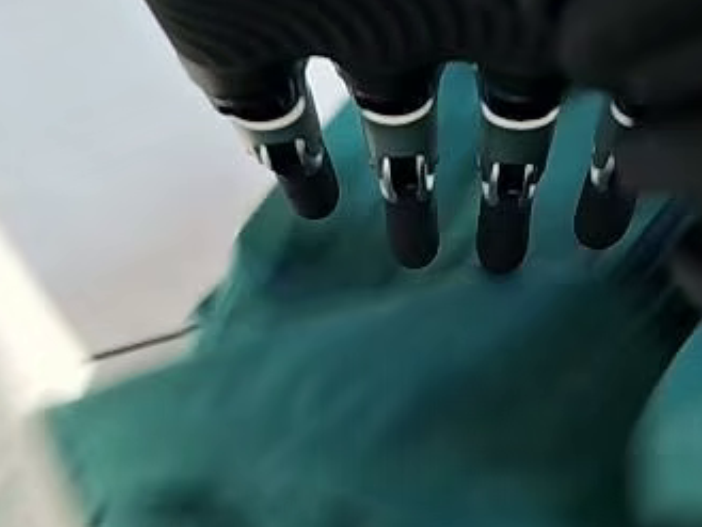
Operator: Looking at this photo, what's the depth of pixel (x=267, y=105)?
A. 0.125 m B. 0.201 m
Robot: A
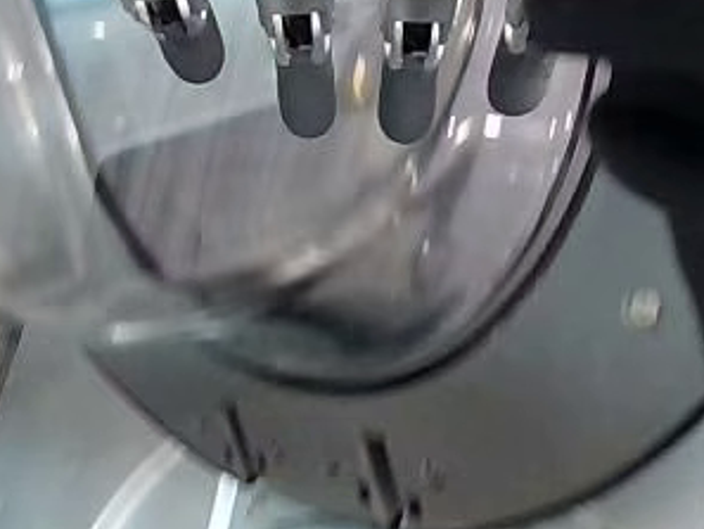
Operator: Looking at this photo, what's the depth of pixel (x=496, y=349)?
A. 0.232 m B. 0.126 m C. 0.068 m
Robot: A
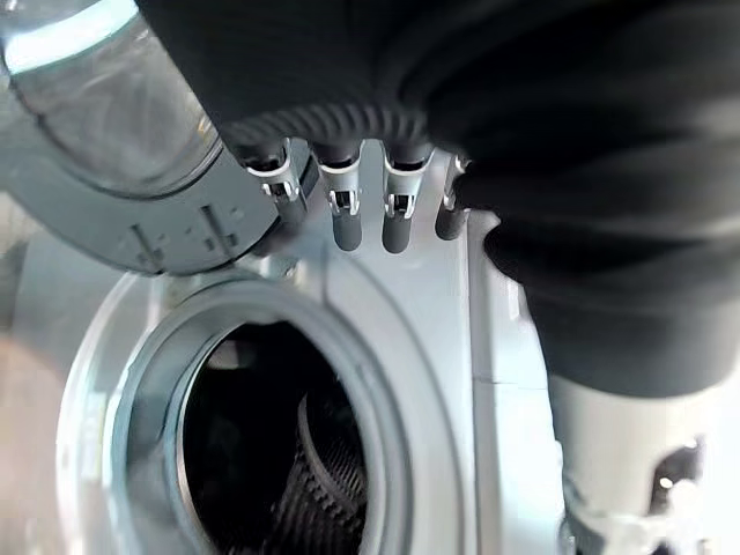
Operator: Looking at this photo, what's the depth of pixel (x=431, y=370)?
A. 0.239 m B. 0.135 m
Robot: A
